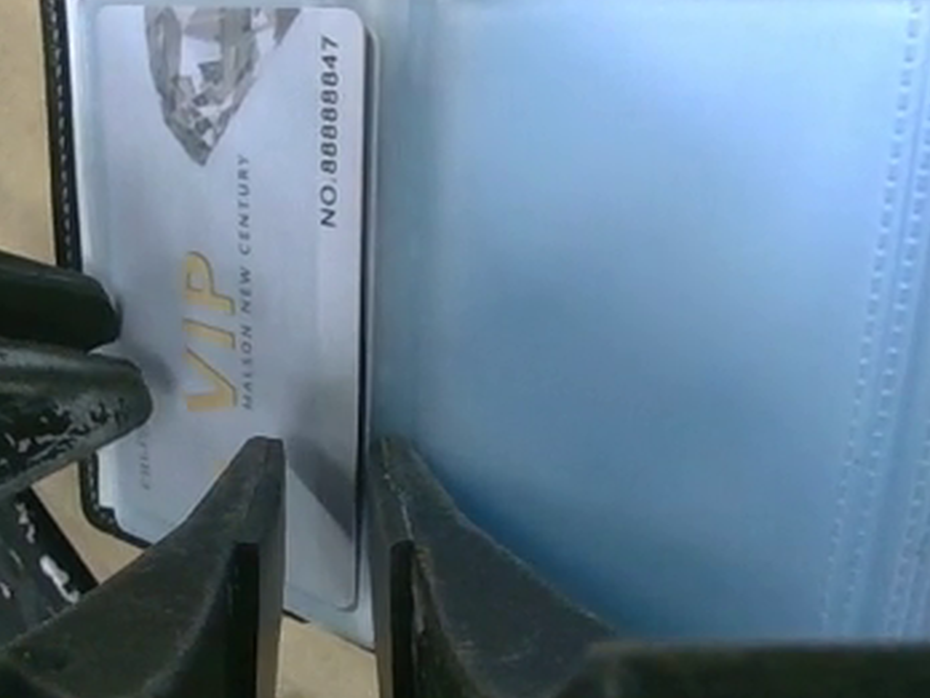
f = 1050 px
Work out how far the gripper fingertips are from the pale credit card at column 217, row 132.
50 millimetres, roughly.
